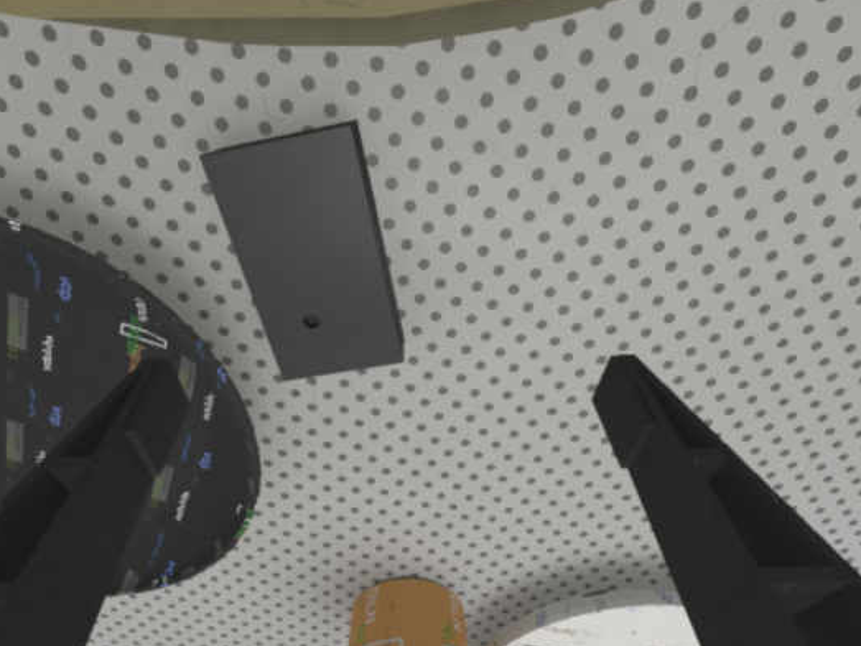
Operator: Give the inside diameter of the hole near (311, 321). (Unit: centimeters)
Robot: 0.7 centimeters.
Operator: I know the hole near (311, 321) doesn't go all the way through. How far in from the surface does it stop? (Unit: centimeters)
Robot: 0.4 centimeters.
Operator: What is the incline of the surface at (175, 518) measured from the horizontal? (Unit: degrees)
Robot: 25°.
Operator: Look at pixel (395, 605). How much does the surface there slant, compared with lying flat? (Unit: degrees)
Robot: 90°.
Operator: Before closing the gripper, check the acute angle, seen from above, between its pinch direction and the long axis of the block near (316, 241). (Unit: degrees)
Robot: 79°.
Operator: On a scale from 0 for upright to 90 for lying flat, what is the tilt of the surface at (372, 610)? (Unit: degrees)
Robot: 0°.
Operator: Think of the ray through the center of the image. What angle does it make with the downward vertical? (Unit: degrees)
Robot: 28°.
